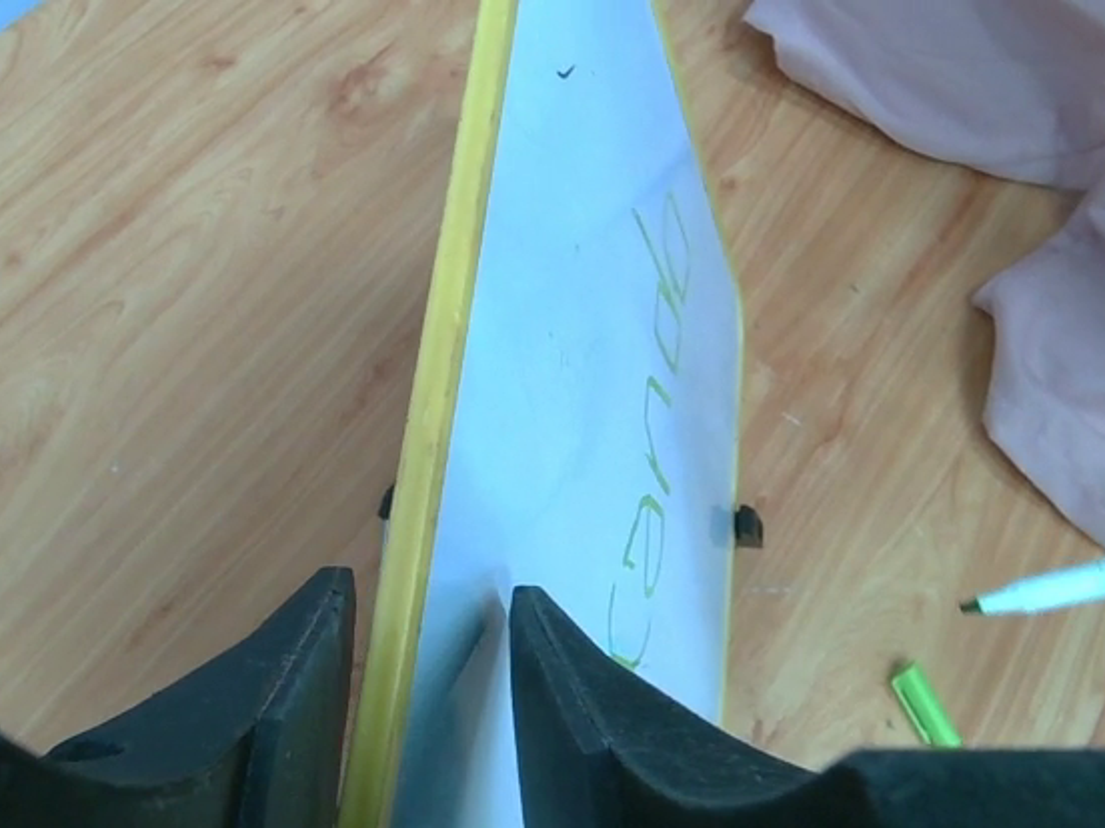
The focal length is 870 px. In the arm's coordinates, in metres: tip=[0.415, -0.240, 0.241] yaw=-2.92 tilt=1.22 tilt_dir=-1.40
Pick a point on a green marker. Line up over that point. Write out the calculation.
Green marker: at (915, 695)
Going straight down, the gripper lands at: (429, 595)
Gap right in the picture ≈ 0.248 m
Gap up in the picture ≈ 0.014 m (measured in the arm's xy plane; from this camera angle, the point appears below the landing spot)
Picture right, in the arm's axes = (cos(yaw), sin(yaw)) = (cos(-2.92), sin(-2.92)) = (-0.976, -0.220)
Picture up, in the arm's axes = (-sin(yaw), cos(yaw)) = (0.220, -0.976)
Move = gap right × picture right + gap up × picture up = 0.248 × (-0.976, -0.220) + 0.014 × (0.220, -0.976) = (-0.239, -0.068) m
New position = tip + move = (0.415, -0.240) + (-0.239, -0.068) = (0.176, -0.308) m
Length of the move = √((-0.239)² + (-0.068)²) = 0.248 m
Already lined up (within 0.02 m)? 0.248 ≥ 0.02, so no
